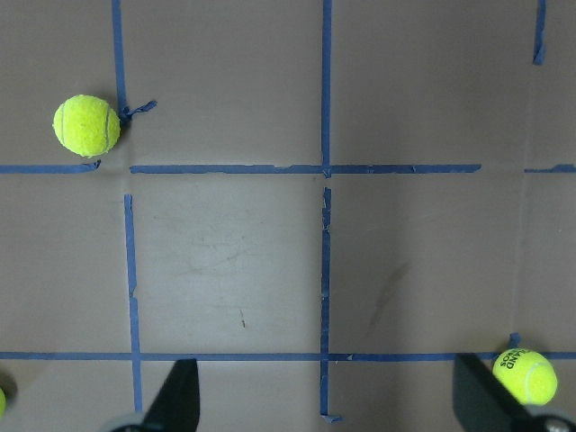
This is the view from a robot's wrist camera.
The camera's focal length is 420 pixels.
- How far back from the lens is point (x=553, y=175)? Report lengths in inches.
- 19.7 inches
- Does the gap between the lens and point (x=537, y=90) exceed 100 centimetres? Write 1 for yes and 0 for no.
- 0
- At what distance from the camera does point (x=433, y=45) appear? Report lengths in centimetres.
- 47.7 centimetres
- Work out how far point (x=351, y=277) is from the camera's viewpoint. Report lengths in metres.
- 0.519 metres
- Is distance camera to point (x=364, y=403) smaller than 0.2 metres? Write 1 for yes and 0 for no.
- 0
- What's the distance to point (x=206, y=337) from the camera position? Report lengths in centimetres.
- 53.1 centimetres
